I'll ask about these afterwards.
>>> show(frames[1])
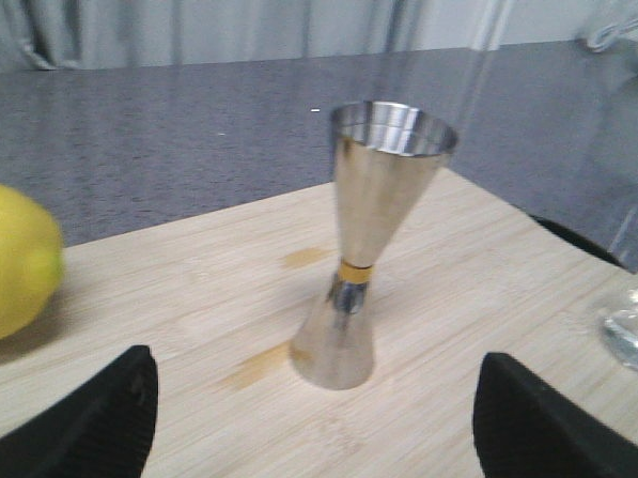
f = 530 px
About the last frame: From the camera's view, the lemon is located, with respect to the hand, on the left.
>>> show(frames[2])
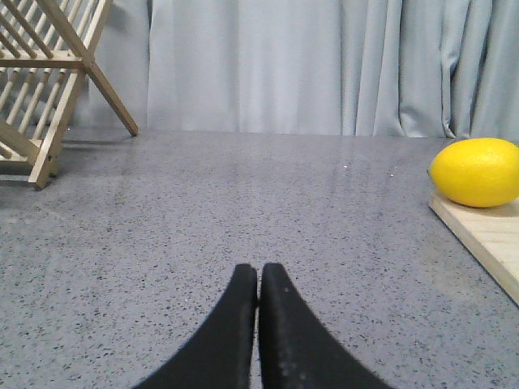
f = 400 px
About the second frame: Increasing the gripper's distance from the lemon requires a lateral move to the left.
